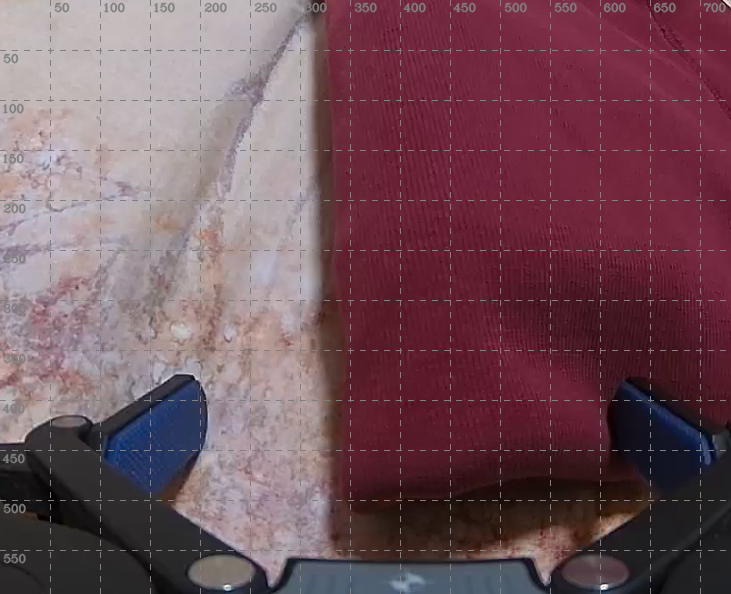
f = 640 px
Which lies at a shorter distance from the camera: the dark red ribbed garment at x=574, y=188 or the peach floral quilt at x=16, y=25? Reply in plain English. From the camera's viewpoint, the closer of the dark red ribbed garment at x=574, y=188 and the peach floral quilt at x=16, y=25 is the dark red ribbed garment.
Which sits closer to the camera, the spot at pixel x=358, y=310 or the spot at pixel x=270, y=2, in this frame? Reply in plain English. Checking the spot at pixel x=358, y=310 against the spot at pixel x=270, y=2, the one with less depth is the spot at pixel x=358, y=310.
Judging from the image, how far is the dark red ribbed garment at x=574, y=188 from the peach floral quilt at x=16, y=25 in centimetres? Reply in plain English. The segment joining the dark red ribbed garment at x=574, y=188 and the peach floral quilt at x=16, y=25 has a length of 18.5 cm.
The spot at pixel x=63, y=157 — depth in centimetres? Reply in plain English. The distance from the camera to the spot at pixel x=63, y=157 is 16.1 cm.
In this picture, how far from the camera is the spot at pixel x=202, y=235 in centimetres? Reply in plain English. The spot at pixel x=202, y=235 is at a depth of 16.8 cm.
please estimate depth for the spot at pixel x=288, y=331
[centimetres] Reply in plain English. Seen from the camera, the spot at pixel x=288, y=331 lies at a depth of 15.9 cm.
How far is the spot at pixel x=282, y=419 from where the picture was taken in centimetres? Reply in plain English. Measured from the camera, the spot at pixel x=282, y=419 is 14.7 cm away.
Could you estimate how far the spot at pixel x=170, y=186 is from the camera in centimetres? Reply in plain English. The scene depth at the spot at pixel x=170, y=186 is 17.1 cm.
